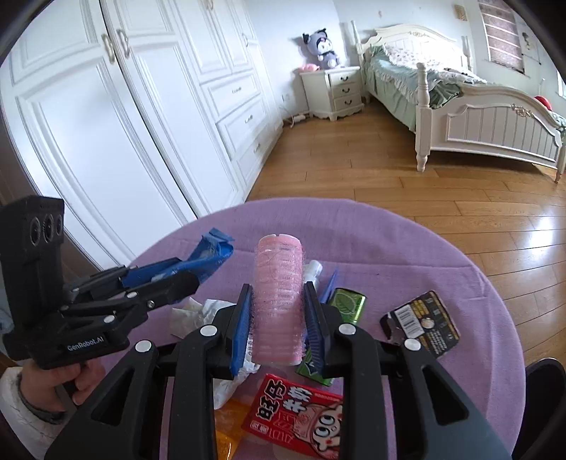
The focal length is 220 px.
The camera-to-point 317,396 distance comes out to 113 millimetres.
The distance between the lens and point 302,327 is 104 millimetres.
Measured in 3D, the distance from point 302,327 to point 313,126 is 2369 millimetres.
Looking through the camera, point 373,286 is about 187 millimetres away.
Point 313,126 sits 2100 millimetres from the camera.
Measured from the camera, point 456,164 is 1103 millimetres away.
